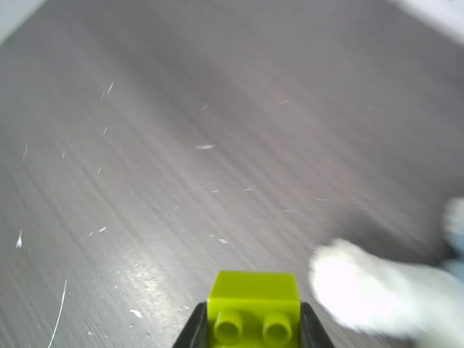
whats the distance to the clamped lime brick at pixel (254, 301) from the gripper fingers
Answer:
0.019 meters
